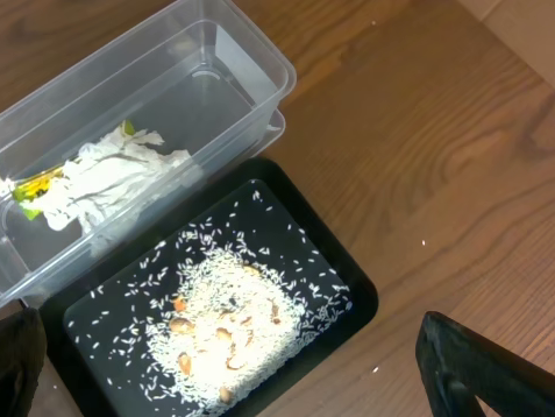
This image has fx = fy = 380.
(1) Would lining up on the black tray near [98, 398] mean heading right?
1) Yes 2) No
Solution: 2
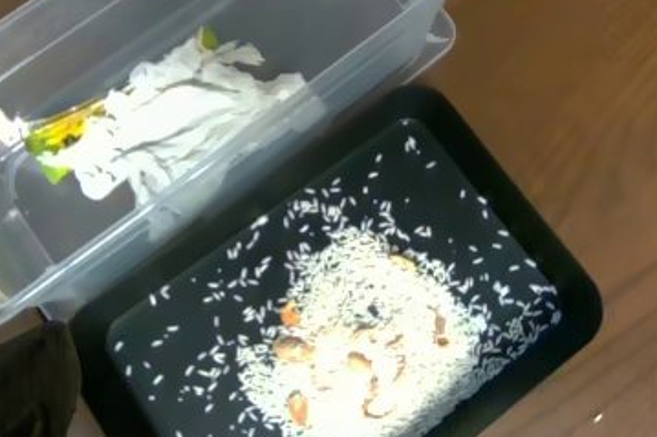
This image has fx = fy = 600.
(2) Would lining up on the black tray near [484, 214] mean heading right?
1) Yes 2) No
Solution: 1
